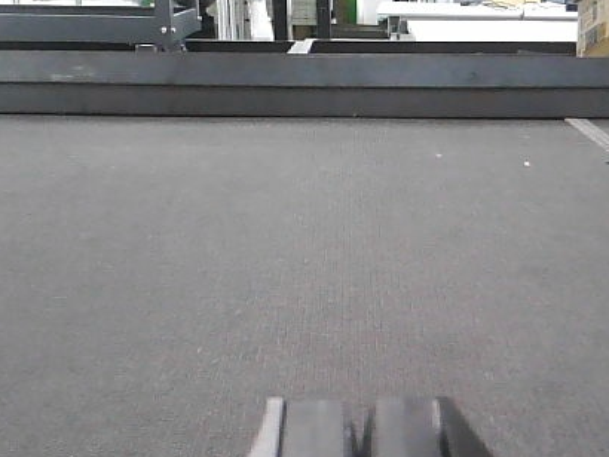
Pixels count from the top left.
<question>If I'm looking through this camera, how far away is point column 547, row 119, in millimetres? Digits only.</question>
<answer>944</answer>
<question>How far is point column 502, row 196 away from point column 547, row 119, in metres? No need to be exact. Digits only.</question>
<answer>0.33</answer>
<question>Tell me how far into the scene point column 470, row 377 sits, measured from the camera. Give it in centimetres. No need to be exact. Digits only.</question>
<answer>40</answer>
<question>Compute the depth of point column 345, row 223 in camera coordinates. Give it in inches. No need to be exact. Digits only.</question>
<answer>24</answer>
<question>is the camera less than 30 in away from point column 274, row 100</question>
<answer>No.</answer>
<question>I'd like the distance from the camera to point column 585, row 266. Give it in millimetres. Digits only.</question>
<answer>526</answer>
